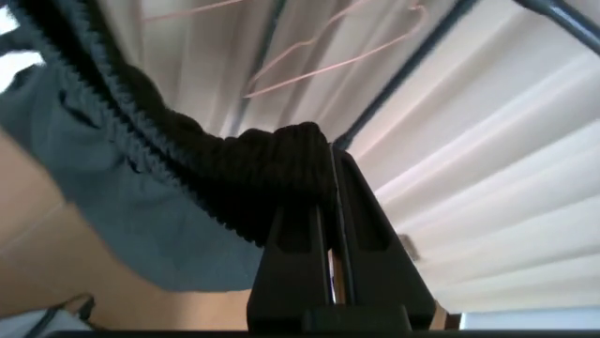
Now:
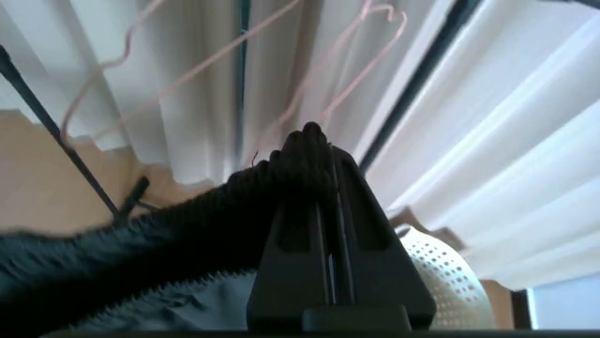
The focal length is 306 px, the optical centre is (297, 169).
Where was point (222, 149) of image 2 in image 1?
[229, 103]
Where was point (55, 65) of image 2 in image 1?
out of view
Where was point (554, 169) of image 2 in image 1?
[515, 198]
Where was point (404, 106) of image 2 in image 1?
[404, 78]
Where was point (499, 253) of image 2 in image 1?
[448, 272]
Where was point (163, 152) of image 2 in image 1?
[172, 91]
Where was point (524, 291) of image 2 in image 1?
[459, 316]
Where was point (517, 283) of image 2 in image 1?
[455, 306]
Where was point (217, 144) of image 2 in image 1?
[225, 96]
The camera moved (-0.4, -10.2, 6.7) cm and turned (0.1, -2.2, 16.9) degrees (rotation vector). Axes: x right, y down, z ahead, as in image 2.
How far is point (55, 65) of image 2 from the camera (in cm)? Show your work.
Match in image 1: out of view, so can't triangulate
Estimated depth ~ 99.6 cm
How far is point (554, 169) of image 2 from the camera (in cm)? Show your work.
Match in image 1: (515, 198)
Lens distortion: small
Without the rotation = (515, 198) rotated by (-0.1, 2.2, -16.9) degrees = (532, 131)
Shift in y = 131 - 169 = -38 px
Pixels from centre = 131 - 169 = -38 px
Depth = (focal length * move down - pixels from centre * move ahead) / shift = (306 * (-10.2) - (-38) * 6.7) / (-38) = (-3121.2 - (-254.6)) / (-38) = -2866.6 / (-38) = 75.4 cm
